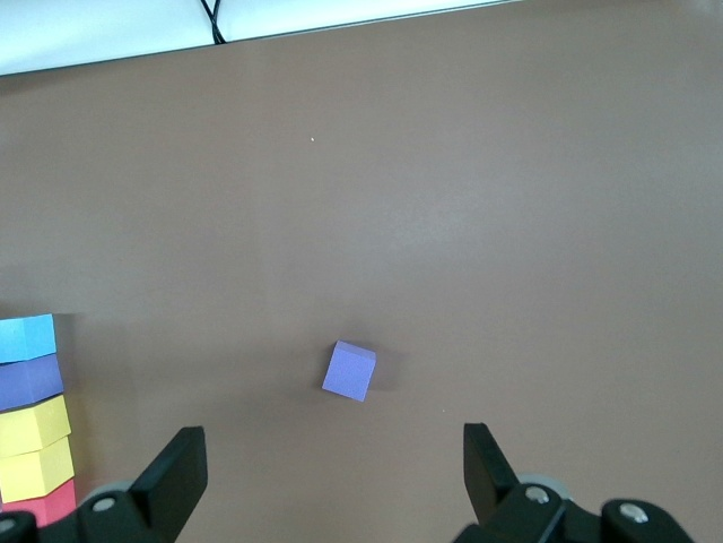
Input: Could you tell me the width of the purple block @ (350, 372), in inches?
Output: The purple block @ (350, 372): about 2.3 inches.
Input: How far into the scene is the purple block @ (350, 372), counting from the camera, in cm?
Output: Its depth is about 59.9 centimeters.
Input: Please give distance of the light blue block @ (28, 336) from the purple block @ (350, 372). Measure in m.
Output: I get 0.460 meters.
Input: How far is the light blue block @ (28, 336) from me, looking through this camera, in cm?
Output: Estimated at 61.4 centimeters.
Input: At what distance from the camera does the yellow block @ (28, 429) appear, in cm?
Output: Around 60.3 centimeters.
